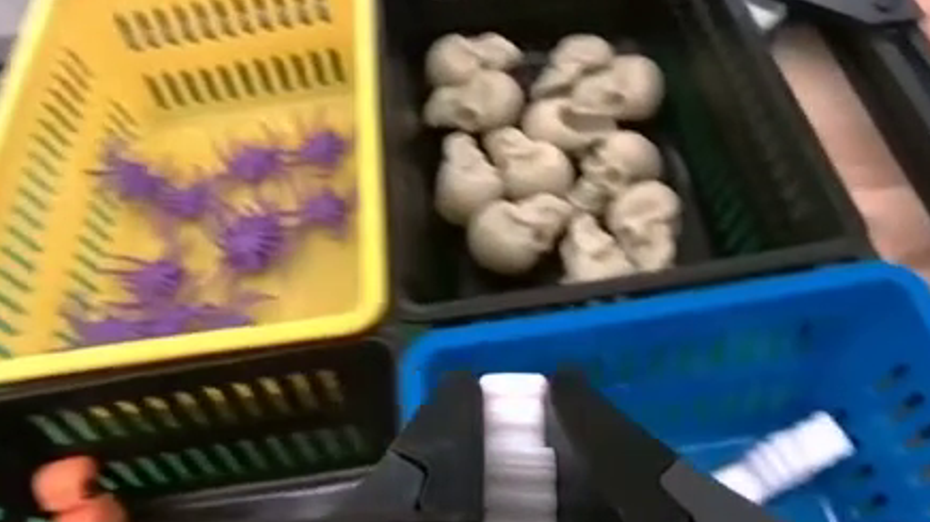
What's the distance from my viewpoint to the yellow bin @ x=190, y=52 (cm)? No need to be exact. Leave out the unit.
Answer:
25
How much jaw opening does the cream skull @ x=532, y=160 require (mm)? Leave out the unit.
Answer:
20
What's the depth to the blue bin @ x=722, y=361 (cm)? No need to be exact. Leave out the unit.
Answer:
16
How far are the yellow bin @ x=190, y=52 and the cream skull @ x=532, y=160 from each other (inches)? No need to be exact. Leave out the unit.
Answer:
5
